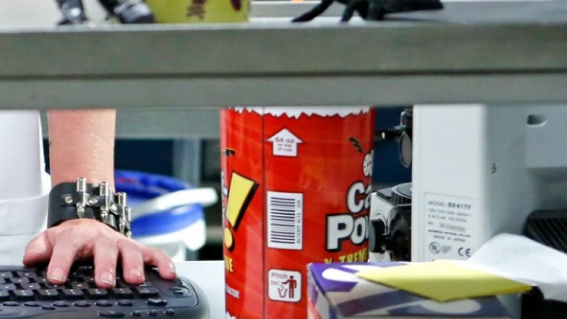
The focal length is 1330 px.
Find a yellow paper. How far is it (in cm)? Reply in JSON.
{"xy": [443, 280], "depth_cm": 79.2}
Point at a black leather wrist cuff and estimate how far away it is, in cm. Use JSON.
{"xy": [89, 205], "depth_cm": 111.0}
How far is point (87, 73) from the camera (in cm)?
64.0
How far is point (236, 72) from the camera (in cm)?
64.1
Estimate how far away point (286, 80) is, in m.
0.643
